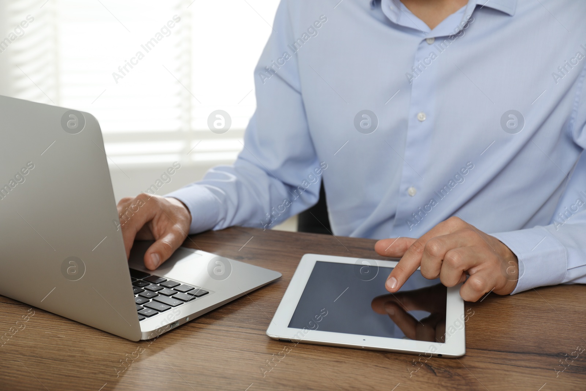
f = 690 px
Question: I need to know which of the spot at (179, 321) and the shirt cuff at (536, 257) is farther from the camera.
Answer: The shirt cuff at (536, 257)

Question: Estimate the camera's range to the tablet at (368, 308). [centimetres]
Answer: ~66.9 cm

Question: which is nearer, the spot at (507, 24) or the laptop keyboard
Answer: The laptop keyboard

